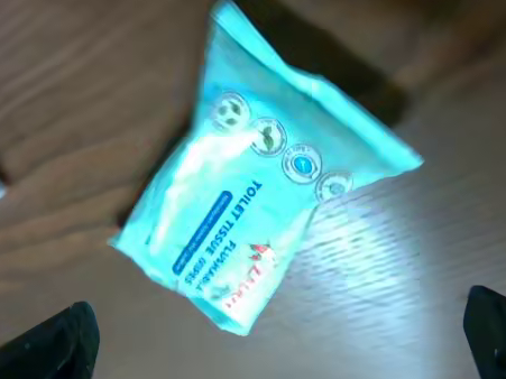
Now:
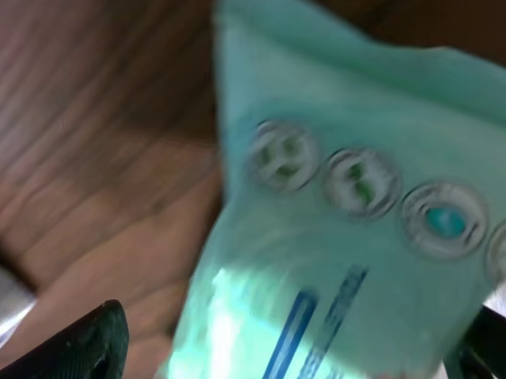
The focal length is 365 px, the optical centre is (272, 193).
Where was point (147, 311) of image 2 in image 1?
[96, 206]
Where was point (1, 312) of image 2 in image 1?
out of view
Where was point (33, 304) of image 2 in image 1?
[3, 192]
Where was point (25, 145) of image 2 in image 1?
[19, 70]
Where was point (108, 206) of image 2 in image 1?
[79, 126]
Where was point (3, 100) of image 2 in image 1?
[8, 35]
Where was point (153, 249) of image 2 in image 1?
[108, 161]
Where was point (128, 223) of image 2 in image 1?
[92, 140]
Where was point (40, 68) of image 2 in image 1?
[43, 19]
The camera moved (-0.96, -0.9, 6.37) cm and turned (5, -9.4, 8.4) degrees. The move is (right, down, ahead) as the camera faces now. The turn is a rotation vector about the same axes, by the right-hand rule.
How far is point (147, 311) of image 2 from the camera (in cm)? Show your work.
Same point in image 1: (96, 206)
Lens distortion: small
With the camera's turn undone = (96, 206) rotated by (-5, 9.4, -8.4) degrees = (169, 256)
Parallax in y = 256 - 311 = -55 px
Pixels from centre = 256 - 193 = 63 px
Depth = (focal length × move down - pixels from centre × move ahead) / parallax = (365 × (-0.9) - 63 × 6.37) / (-55) = (-328.5 - 401.31) / (-55) = -729.81 / (-55) = 13.3 cm
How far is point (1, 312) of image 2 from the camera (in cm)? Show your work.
Same point in image 1: out of view, so can't triangulate
Depth ≈ 13.2 cm
